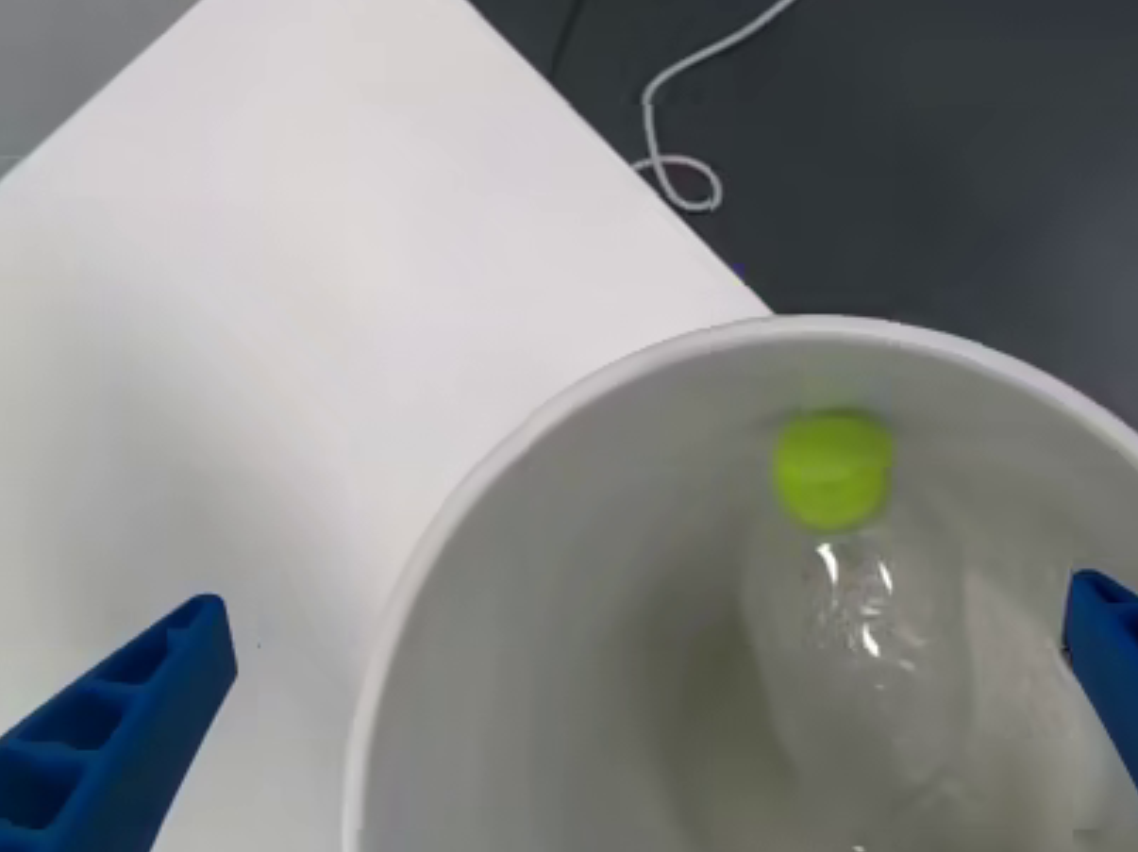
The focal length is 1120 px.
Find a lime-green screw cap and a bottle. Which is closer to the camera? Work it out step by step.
Lime-green screw cap: at (822, 471), depth ≈ 28.5 cm
Bottle: at (856, 621), depth ≈ 42.3 cm
Comparison: 28.5 < 42.3
Answer: lime-green screw cap
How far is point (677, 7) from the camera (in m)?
1.443
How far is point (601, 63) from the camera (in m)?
1.443
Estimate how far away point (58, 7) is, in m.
1.486
